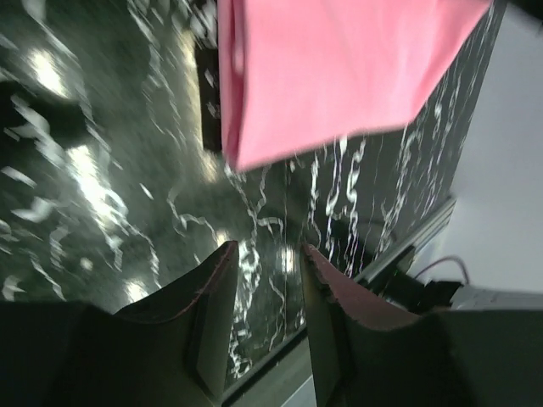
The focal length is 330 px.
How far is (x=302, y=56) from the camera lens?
23.1 centimetres

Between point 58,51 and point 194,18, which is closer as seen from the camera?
point 58,51

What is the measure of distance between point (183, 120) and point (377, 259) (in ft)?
1.54

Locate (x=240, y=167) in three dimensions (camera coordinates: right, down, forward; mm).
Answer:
(-26, -32, 270)

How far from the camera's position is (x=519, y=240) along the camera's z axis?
742mm

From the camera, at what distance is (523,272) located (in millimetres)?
766

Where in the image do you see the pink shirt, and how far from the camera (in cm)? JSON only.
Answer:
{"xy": [340, 68], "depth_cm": 25.9}

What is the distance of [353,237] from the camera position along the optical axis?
0.47 metres

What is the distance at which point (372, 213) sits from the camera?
19.15 inches

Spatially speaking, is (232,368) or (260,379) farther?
(260,379)

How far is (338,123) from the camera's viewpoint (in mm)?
283

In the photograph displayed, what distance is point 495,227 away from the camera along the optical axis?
0.77m

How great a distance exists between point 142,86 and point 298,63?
0.11m

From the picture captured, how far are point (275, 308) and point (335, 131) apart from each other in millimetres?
226

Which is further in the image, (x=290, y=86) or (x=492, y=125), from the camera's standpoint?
(x=492, y=125)

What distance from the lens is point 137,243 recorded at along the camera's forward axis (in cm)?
23.0

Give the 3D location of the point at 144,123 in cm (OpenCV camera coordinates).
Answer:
(-7.8, -5.1, 20.0)

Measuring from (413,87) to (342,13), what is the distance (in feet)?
0.43
